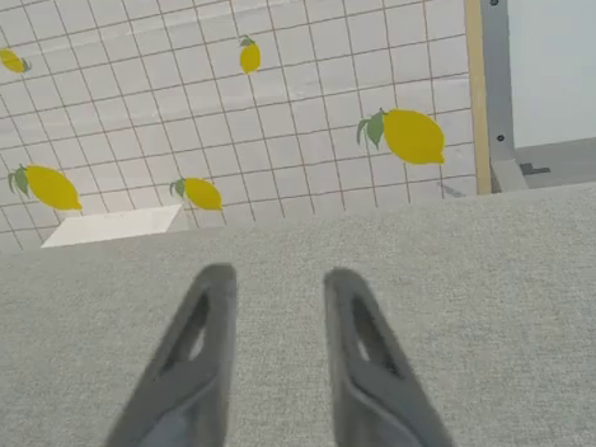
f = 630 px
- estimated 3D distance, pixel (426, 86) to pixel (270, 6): 23.4 cm
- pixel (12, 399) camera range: 29.7 cm
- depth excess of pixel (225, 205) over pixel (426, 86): 14.3 cm
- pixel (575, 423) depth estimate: 22.4 cm
